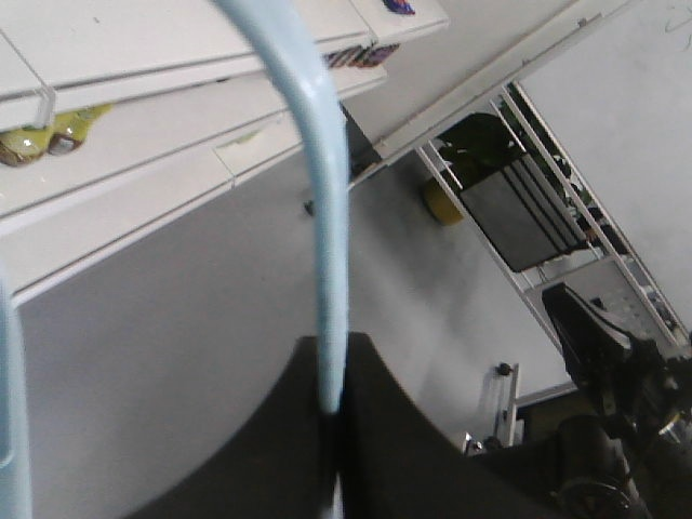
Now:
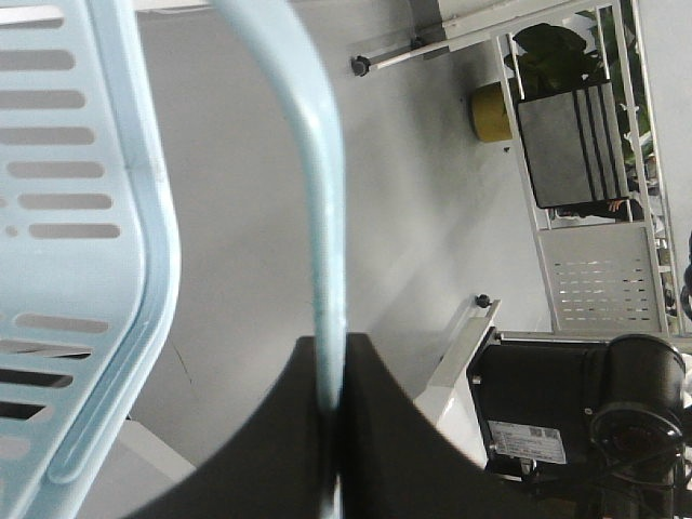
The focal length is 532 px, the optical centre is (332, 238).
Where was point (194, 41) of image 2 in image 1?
[166, 248]
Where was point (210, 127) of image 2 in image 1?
[200, 314]
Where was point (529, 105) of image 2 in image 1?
[469, 191]
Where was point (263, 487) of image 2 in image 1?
on the gripper
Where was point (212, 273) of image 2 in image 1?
hidden
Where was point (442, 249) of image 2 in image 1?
[446, 337]
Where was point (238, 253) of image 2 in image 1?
hidden
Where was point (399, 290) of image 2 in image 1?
[419, 393]
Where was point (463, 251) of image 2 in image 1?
[466, 331]
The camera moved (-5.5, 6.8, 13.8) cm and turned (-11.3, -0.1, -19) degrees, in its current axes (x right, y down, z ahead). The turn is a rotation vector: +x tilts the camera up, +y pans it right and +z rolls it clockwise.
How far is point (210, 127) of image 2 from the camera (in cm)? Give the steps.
Same point in image 1: (200, 314)
Lens distortion: small
Without the rotation = (200, 314) rotated by (11.3, 0.1, 19) degrees = (201, 164)
Disparity in y = 164 − 127 = 37 px
Pixels from centre = 164 − 238 = -74 px
Depth = (focal length × move down − pixels from centre × move ahead) ÷ disparity = (532 × 6.8 − (-74) × 13.8) ÷ 37 = (3617.6 − (-1021.2)) ÷ 37 = 4638.8 ÷ 37 = 125.4 cm
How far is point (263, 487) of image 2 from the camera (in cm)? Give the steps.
Same point in image 1: it moves with the camera, so can't triangulate
Depth ≈ 6.3 cm
